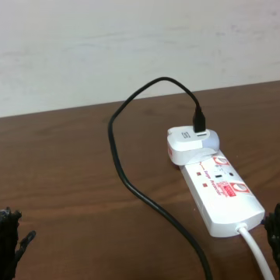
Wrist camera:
**Question:** Please estimate how far the socket near 221,190 lies ahead of the gripper tips along its pointing axis. (Unit: centimeters) Leave out the unit.
**Answer:** 17.3

**Question:** How much space is there between your fingertips and the white plug near 191,144 (centimeters)? Leave out the unit.
**Answer:** 25.7

**Question:** teleop check: sideways distance from claw to the socket near 221,190 (centimeters)?
**Answer:** right by 9.8

